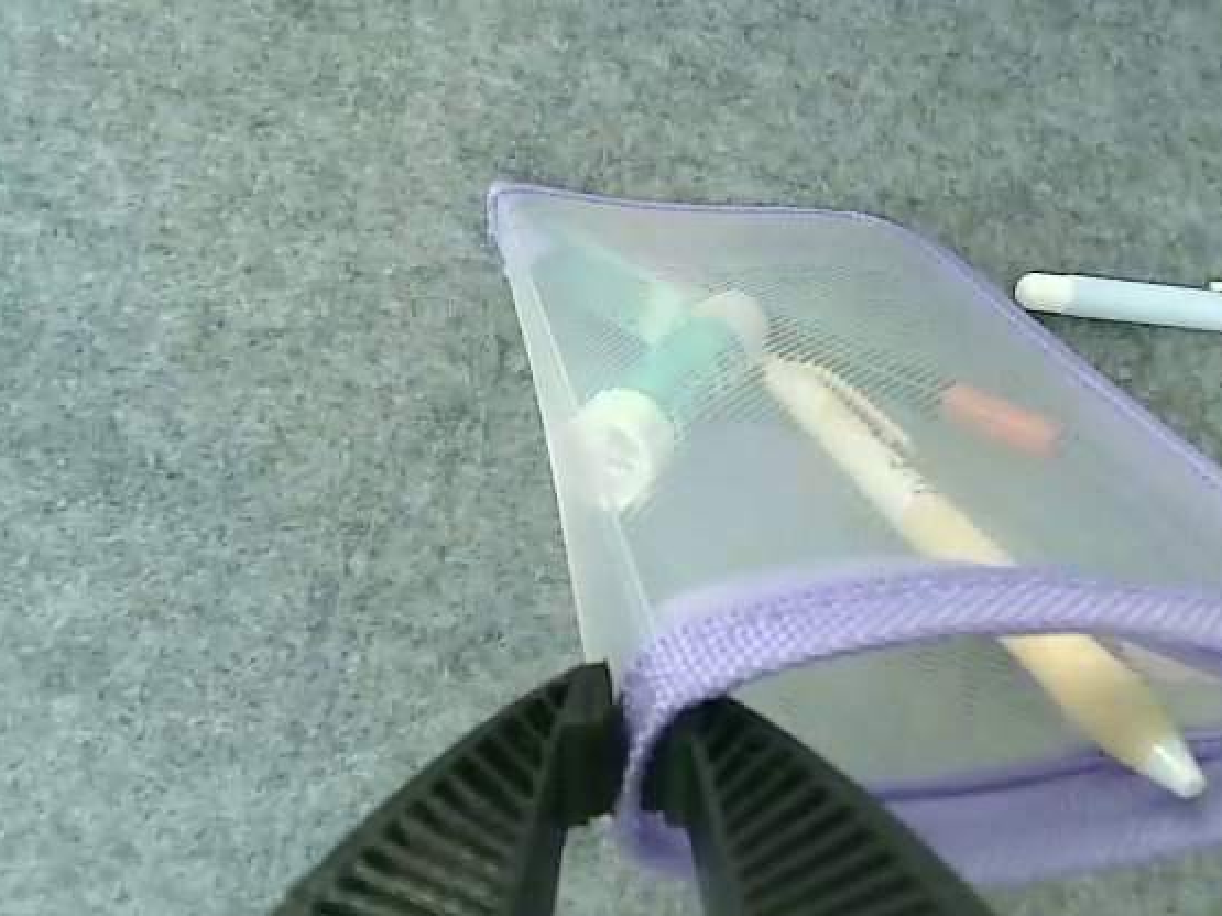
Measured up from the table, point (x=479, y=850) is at 192mm.
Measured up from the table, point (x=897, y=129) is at 0mm.
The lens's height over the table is 291mm.
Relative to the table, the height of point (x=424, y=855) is 192mm.
